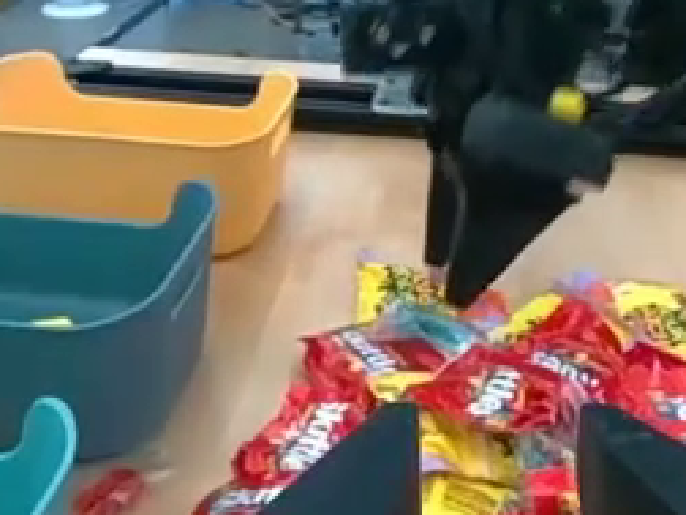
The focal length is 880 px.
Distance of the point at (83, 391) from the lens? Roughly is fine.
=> 36cm.
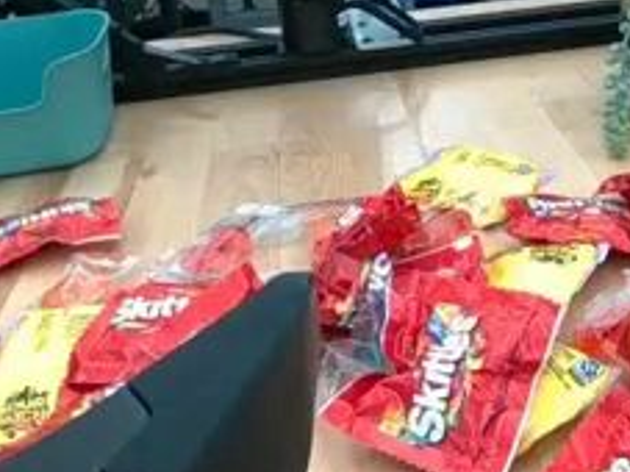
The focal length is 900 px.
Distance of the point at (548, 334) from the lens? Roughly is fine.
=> 34cm.
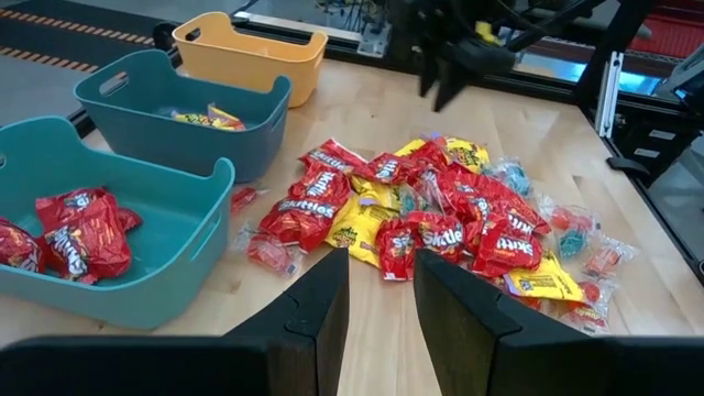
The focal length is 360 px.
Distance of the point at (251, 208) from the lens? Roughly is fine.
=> 37cm.
